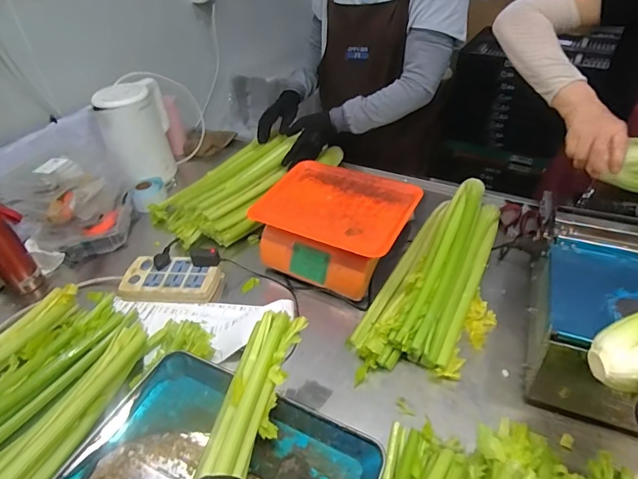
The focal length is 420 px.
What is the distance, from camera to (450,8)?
0.839 m

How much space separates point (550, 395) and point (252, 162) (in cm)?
76.5

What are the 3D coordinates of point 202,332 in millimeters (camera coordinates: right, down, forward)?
(-192, 150, 716)

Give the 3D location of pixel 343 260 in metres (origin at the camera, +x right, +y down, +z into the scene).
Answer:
(0.045, 0.035, 0.767)

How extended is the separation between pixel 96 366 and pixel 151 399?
18.1cm

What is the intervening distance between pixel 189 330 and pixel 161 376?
0.118m

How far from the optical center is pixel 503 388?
2.168 feet

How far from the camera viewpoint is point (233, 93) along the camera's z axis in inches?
56.92

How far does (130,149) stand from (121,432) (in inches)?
26.16

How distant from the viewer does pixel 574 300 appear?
55.5 centimetres

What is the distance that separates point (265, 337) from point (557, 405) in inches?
17.16

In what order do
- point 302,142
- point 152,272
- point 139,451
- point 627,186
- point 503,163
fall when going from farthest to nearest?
point 503,163
point 302,142
point 152,272
point 627,186
point 139,451

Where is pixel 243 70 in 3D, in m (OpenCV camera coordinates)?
(-0.295, -0.668, 1.619)

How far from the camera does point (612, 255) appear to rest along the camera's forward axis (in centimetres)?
61.2

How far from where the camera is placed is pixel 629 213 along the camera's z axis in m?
0.655

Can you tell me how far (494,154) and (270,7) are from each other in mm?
1006

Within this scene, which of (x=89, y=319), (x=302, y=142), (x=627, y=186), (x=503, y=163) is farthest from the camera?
(x=503, y=163)

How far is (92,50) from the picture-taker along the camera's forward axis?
1.029m

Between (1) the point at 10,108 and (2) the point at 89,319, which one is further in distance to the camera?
(1) the point at 10,108

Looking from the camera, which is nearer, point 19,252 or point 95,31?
point 19,252

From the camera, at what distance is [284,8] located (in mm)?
1551

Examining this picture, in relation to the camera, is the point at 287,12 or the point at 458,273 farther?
the point at 287,12

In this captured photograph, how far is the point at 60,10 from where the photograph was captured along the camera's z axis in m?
0.915
